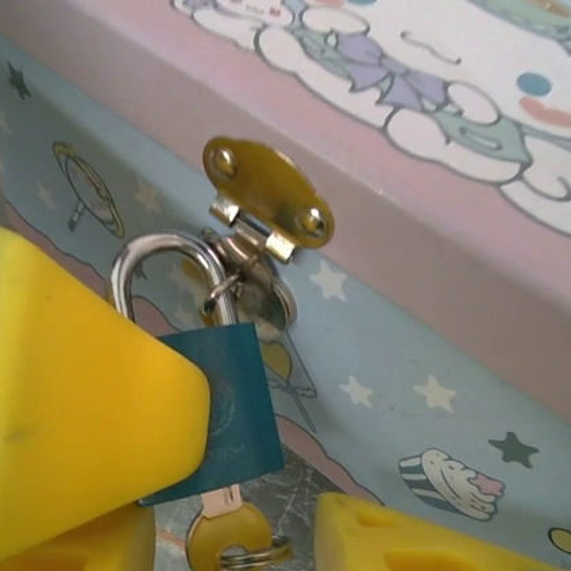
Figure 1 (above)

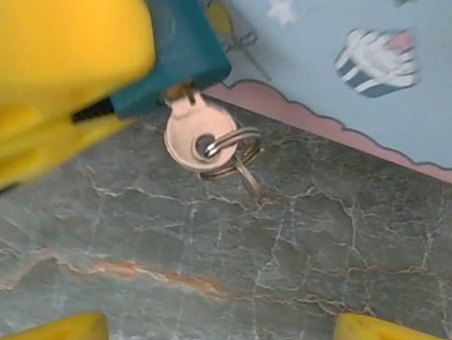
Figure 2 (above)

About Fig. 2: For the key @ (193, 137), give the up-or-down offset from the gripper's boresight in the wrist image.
Around 3.3cm up, I think.
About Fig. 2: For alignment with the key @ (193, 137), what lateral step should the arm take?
0.6cm to the left.
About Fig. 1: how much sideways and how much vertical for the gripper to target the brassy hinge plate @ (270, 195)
0.5cm to the right and 5.5cm up in the gripper's own frame.
